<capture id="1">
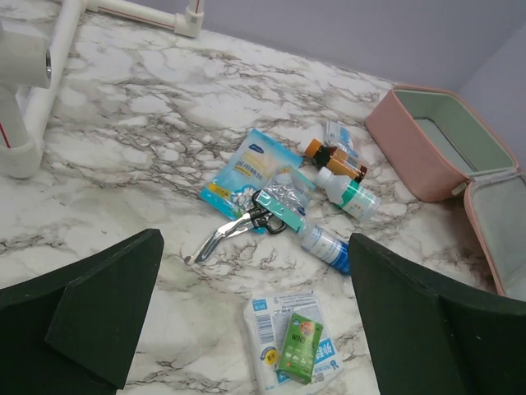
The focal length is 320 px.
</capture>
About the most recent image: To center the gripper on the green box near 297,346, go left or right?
Right

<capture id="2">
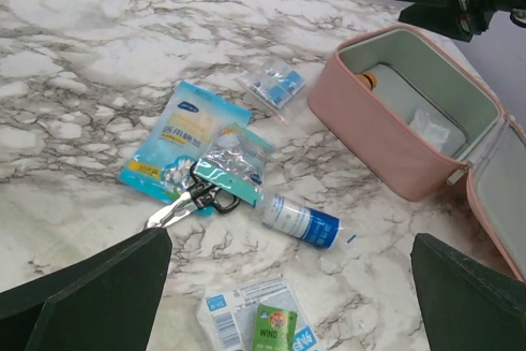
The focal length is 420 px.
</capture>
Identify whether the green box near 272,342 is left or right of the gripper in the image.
Left

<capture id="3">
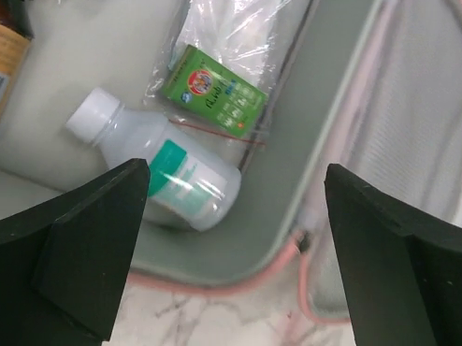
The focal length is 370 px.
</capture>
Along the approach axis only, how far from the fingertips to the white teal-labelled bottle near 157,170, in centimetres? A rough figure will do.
Around 3 centimetres

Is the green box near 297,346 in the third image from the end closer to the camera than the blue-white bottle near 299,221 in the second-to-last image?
Yep

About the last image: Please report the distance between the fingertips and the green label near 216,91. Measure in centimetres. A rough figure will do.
Around 9 centimetres

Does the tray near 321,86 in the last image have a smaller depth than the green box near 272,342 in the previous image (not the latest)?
Yep

